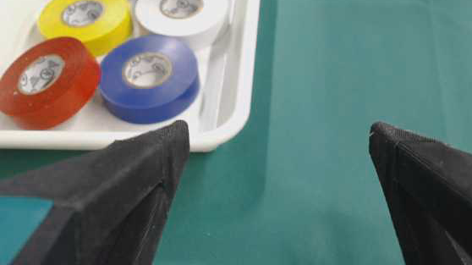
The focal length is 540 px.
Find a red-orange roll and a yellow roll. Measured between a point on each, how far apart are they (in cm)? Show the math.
Red-orange roll: at (52, 81), depth ≈ 39.9 cm
Yellow roll: at (90, 13), depth ≈ 45.4 cm
Offset in the image plane ≈ 6.1 cm
Depth offset = 45.4 - 39.9 = 5.5 cm
Straight-line distance = sqrt(offset in the image plane^2 + depth offset^2) = sqrt(6.1^2 + 5.5^2) = 8.2 cm
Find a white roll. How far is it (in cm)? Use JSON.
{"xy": [190, 12], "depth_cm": 46.0}
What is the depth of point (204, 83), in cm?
42.4
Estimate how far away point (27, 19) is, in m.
0.476
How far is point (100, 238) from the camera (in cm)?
10.5
